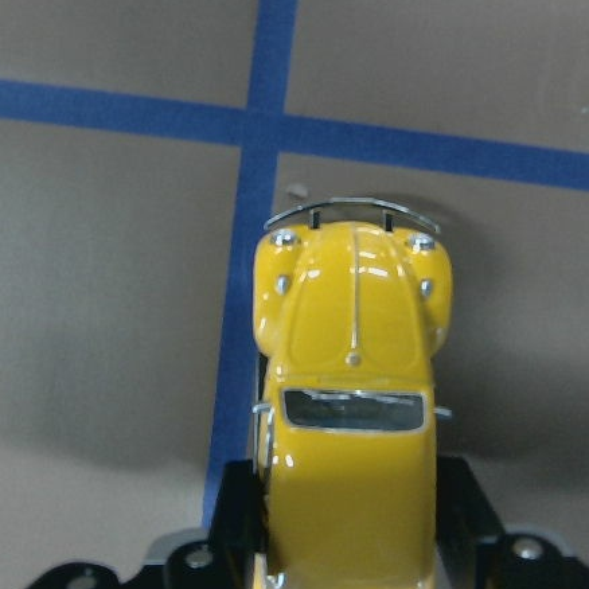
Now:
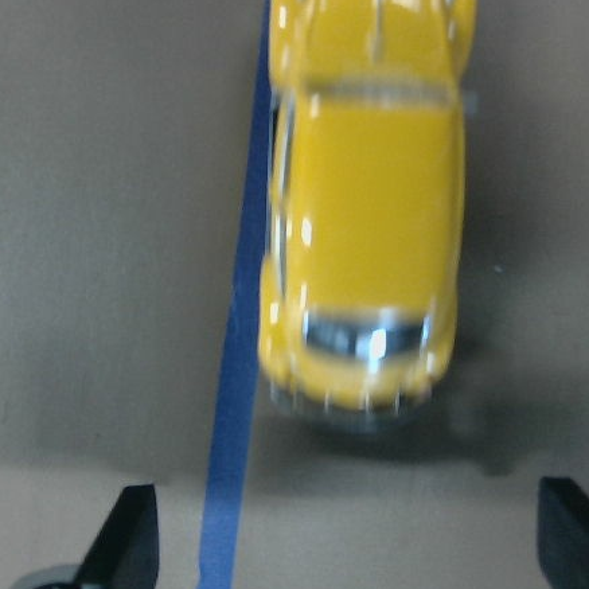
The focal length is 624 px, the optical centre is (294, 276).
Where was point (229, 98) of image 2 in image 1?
[196, 329]
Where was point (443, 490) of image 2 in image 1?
out of view
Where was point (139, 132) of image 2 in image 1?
[107, 362]
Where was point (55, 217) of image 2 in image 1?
[26, 444]
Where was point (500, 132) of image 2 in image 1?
[464, 358]
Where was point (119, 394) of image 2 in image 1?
out of view
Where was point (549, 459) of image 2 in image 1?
out of view
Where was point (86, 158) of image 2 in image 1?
[55, 387]
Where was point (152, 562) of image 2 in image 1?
on the gripper
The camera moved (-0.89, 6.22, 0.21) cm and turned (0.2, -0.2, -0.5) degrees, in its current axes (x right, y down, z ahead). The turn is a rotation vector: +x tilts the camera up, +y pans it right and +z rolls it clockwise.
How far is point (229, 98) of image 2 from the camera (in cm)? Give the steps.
Same point in image 1: (196, 329)
Lens distortion: small
With the camera's turn undone = (196, 329) rotated by (-0.2, 0.2, 0.5) degrees = (198, 330)
Parallax in y = 330 - 98 = 232 px
Pixels from centre = 330 - 276 = 54 px
Depth = (focal length × move down - pixels from centre × move ahead) / parallax = (624 × 6.22 - 54 × 0.21) / 232 = (3881.28 - 11.34) / 232 = 3869.94 / 232 = 16.7 cm
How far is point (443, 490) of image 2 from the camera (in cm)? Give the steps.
Same point in image 1: out of view, so can't triangulate
Estimated depth ≈ 17.5 cm
